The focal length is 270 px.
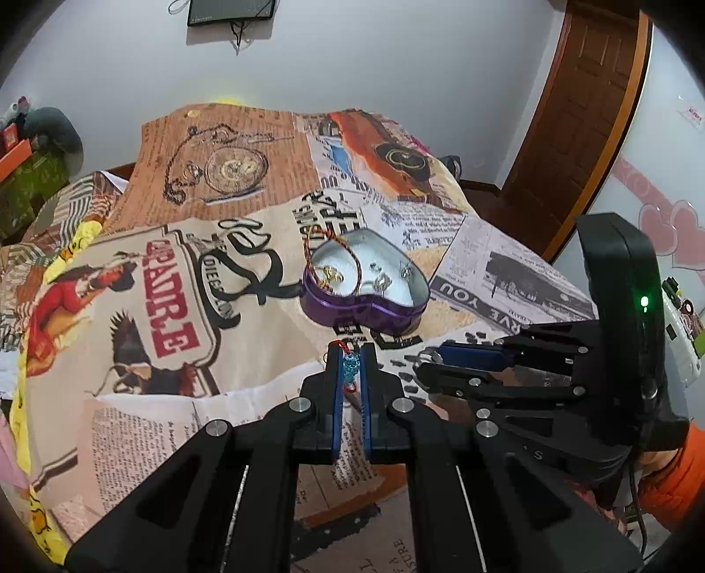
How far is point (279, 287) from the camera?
8.74 inches

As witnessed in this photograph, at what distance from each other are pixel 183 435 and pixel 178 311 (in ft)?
0.347

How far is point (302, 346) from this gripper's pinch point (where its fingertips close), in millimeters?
66

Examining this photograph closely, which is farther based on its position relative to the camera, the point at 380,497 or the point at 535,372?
the point at 535,372

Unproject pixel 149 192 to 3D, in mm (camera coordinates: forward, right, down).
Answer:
(382, -386, -174)

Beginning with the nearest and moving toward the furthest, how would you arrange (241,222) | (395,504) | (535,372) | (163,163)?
(395,504), (535,372), (241,222), (163,163)

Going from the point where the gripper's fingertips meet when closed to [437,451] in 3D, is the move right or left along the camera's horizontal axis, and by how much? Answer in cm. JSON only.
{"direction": "right", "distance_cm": 2.2}

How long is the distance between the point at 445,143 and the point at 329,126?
1262 mm

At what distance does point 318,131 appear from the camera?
671mm

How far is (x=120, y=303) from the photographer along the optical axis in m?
0.172

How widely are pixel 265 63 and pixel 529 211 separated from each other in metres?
2.015

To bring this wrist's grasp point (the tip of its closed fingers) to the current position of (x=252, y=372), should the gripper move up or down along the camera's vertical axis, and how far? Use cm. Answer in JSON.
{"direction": "down", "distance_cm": 2.7}

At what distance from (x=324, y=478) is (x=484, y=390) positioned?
0.326 ft

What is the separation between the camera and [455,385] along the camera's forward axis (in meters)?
0.146

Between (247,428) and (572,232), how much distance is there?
137.8 centimetres

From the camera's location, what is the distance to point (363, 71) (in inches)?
43.38

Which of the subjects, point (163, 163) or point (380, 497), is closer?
point (380, 497)

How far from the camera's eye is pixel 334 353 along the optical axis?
110mm

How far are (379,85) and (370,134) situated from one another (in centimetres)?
84.9

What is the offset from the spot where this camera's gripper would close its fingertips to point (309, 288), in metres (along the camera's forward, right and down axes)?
(0.061, -0.031, -0.032)

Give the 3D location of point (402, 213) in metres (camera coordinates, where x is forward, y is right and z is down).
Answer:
(0.340, 0.064, -0.093)

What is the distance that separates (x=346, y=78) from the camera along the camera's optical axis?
111.3 cm

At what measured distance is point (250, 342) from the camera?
0.187 meters

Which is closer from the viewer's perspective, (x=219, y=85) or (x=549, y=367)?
(x=549, y=367)

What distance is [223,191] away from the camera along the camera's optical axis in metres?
0.430

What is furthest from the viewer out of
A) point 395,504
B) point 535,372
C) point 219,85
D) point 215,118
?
point 219,85

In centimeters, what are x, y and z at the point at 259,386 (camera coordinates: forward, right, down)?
(16.8, -6.4, 6.9)
